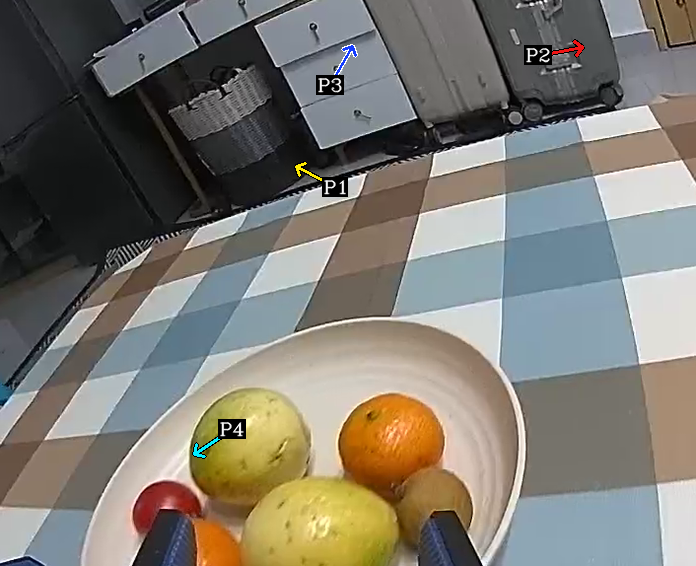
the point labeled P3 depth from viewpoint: 1.97 m
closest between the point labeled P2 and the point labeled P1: the point labeled P2
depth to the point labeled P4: 0.26 m
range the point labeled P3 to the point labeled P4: 1.93 m
